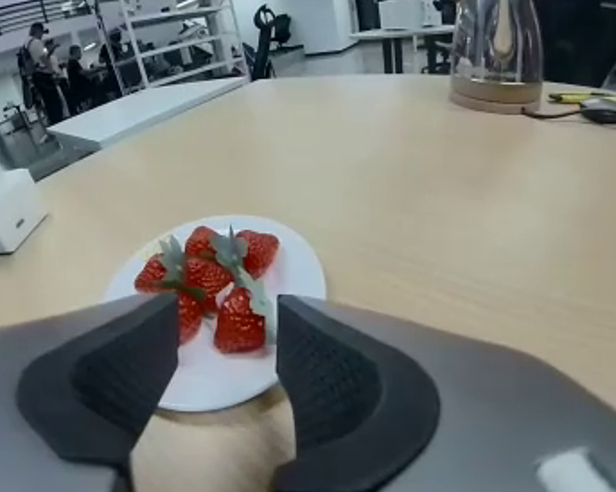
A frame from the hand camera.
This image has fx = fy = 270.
Does this frame include the plate? True or false?
Answer:
True.
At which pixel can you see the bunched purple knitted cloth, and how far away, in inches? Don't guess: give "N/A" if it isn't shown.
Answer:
N/A
distance from camera to the point at (372, 108) (inches)?
Answer:
17in.
